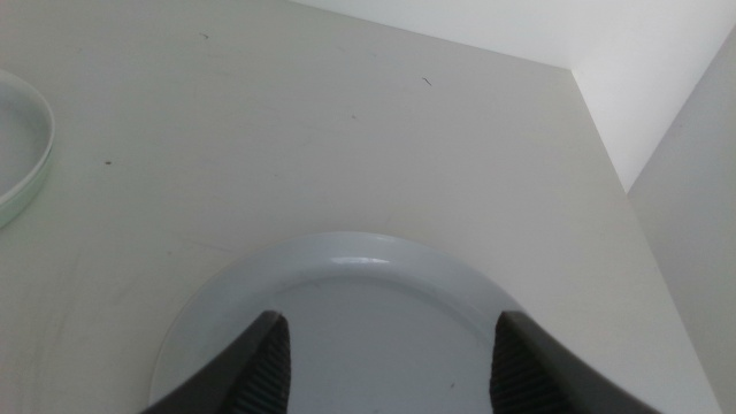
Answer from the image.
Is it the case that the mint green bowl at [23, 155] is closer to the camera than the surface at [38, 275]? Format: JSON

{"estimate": false}

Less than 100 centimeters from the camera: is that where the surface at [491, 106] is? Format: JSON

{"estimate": true}

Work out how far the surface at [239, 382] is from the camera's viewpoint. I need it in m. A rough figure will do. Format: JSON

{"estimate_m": 0.08}

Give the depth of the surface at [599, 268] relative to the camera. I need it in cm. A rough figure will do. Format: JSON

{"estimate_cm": 35}

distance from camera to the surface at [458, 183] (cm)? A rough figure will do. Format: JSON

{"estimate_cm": 39}

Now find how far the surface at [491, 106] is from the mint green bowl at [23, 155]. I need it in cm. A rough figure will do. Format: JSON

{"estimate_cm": 38}

